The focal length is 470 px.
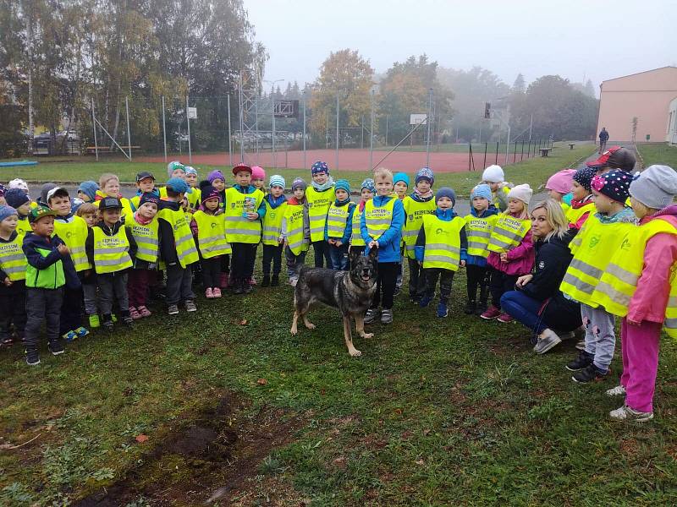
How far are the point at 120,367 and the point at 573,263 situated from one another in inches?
195

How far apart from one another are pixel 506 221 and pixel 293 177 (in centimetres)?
1694

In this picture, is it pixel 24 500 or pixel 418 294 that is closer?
pixel 24 500

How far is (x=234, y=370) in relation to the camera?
5285mm

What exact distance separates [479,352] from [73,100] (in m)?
39.1

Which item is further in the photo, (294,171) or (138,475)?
(294,171)

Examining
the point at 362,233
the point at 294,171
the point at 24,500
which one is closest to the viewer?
the point at 24,500

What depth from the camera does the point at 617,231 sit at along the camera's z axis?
4.06 meters

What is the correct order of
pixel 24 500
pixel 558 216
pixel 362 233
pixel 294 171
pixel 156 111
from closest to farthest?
1. pixel 24 500
2. pixel 558 216
3. pixel 362 233
4. pixel 294 171
5. pixel 156 111

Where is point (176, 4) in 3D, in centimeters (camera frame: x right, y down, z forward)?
(-1403, -2157, 4053)

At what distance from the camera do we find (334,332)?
631 centimetres

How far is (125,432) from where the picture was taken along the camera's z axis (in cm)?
417

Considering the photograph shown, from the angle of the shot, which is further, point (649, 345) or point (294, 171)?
point (294, 171)

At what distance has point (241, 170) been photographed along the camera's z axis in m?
7.55

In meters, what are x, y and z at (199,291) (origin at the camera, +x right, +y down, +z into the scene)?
(-2.36, 0.64, 7.94)

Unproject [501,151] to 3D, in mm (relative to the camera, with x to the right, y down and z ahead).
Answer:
(14710, -9208, 42281)

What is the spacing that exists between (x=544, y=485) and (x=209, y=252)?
220 inches

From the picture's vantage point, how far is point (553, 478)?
3352 millimetres

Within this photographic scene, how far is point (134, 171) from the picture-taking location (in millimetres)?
24734

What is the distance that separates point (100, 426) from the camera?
4.27 metres

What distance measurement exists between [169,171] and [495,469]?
22.6 feet

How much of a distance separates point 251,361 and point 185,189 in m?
2.83

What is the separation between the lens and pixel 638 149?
39.0 m
